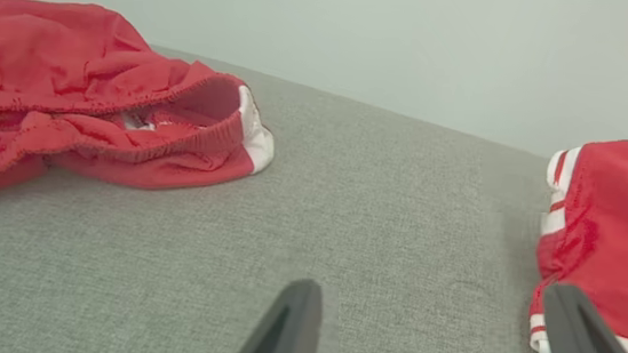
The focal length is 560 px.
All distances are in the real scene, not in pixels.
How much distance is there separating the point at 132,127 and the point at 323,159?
109mm

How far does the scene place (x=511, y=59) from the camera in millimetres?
620

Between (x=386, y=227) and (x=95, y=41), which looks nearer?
(x=386, y=227)

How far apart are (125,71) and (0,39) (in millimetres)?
63

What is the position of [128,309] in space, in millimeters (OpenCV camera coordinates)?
(-75, 54, 235)

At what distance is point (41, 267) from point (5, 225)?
0.111 feet

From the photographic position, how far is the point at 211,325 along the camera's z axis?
0.756 ft

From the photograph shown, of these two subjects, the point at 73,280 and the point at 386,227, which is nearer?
the point at 73,280

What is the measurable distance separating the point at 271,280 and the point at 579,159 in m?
0.17

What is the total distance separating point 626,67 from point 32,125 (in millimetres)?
570

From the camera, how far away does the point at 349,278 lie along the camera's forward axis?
262 mm

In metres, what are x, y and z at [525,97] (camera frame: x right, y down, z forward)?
(0.241, -0.092, 0.630)

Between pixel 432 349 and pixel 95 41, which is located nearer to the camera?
pixel 432 349

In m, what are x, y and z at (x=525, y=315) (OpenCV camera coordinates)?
(0.103, 0.067, 0.254)

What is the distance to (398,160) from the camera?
0.38m

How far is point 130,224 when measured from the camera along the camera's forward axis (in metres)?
0.28

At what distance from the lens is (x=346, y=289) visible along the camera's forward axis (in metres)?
0.26

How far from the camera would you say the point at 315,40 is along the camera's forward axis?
2.180 feet

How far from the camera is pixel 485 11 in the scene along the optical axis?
2.000ft

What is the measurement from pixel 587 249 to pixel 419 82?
0.43 m

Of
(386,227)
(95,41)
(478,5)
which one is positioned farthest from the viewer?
(478,5)

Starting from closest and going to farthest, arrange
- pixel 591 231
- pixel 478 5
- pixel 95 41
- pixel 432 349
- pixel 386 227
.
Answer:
pixel 432 349, pixel 591 231, pixel 386 227, pixel 95 41, pixel 478 5

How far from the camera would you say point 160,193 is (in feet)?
0.99
